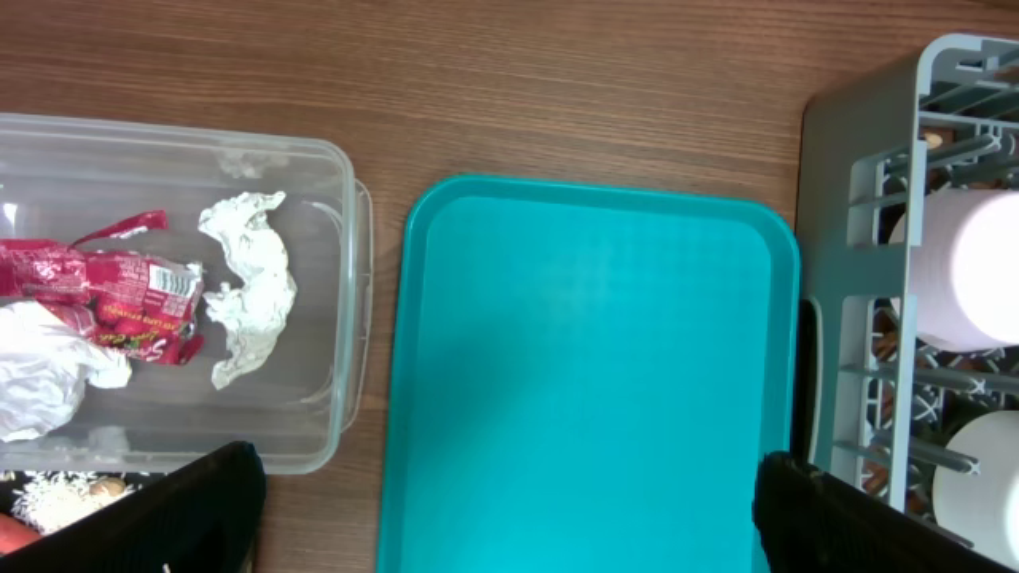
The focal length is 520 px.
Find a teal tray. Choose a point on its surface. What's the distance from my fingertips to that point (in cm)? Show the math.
Where the fingertips would meet: at (506, 471), depth ≈ 9.5 cm
Teal tray: at (593, 392), depth ≈ 39.9 cm
Ahead = object depth − fingertip depth = 39.9 − 9.5 = 30.4 cm
Right of the fingertips ≈ 6.3 cm
Down from the fingertips ≈ 4.6 cm
Distance = √(ahead² + right² + down²) = √(30.4² + 6.3² + 4.6²) = 31.4 cm
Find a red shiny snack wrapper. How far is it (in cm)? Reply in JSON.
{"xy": [121, 295], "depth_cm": 34.7}
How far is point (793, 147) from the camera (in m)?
0.421
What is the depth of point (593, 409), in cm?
39.8
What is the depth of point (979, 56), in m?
0.330
